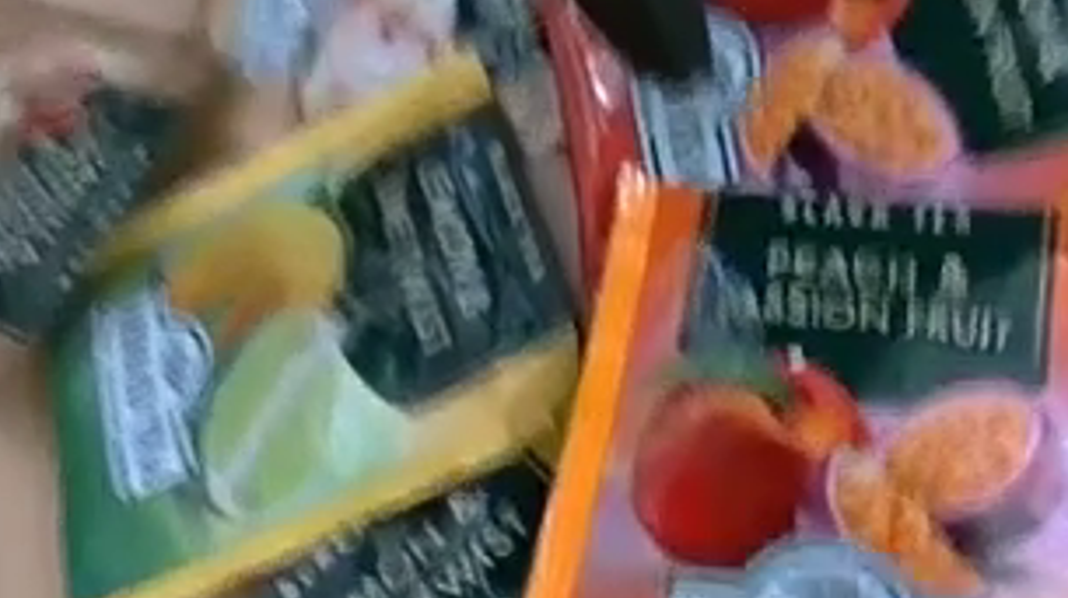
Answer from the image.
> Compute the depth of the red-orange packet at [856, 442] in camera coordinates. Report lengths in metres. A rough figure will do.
0.13 m
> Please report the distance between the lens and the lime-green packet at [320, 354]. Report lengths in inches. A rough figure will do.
6 in
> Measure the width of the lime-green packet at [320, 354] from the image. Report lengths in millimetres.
73 mm
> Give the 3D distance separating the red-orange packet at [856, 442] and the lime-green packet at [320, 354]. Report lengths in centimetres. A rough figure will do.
7 cm
